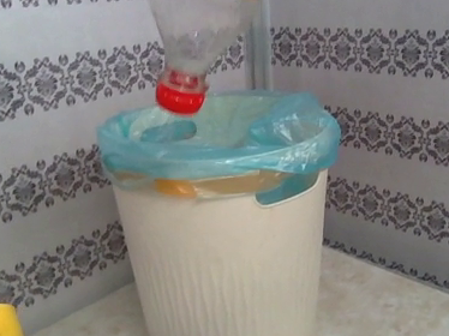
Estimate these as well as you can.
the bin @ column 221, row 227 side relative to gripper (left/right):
left
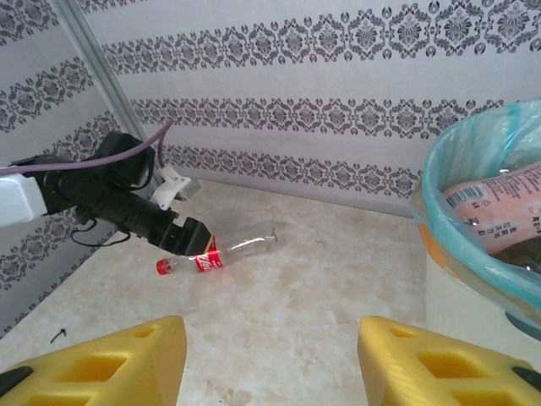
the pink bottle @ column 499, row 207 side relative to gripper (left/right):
right
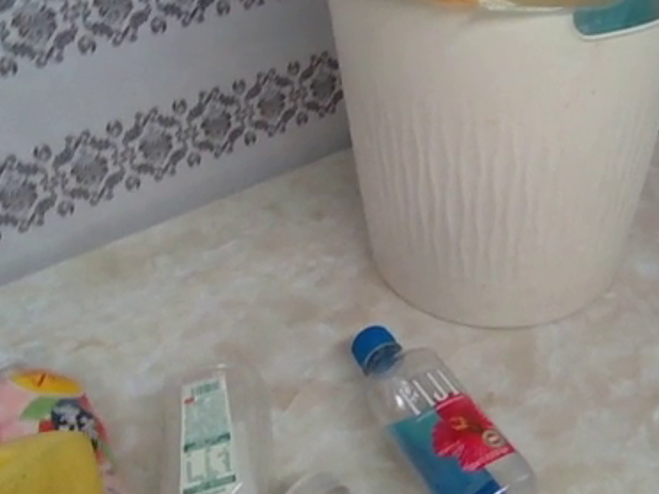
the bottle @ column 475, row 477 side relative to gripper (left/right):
right
